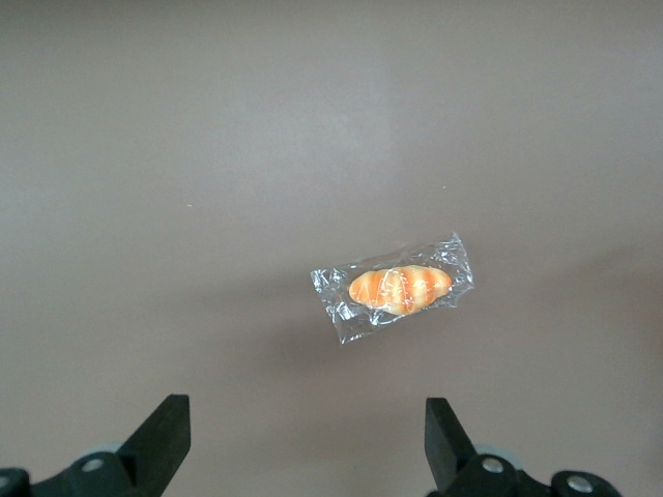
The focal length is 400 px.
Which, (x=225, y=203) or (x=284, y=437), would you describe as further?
(x=284, y=437)

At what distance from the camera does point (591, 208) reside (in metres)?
0.543

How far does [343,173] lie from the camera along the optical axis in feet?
1.743

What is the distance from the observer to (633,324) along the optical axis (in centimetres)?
56.8

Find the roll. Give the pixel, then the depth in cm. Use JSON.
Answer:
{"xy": [396, 289], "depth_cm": 52.3}

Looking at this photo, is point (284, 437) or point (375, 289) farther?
point (284, 437)

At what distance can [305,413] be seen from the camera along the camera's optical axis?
22.79 inches

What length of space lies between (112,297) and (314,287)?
278 mm

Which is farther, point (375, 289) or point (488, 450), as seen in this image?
point (488, 450)

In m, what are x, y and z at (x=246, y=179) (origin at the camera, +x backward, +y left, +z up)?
(-0.529, 0.116, 0.098)

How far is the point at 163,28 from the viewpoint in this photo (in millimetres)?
503

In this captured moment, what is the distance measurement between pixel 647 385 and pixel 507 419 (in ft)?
0.687

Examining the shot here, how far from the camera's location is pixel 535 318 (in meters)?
0.565

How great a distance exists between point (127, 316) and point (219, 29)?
39.9 cm

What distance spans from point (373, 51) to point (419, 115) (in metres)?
0.100

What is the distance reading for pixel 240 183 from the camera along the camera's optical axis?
0.529m

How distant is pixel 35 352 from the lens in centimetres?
55.9

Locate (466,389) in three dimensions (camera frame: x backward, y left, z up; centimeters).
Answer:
(-57.8, -19.1, -19.6)
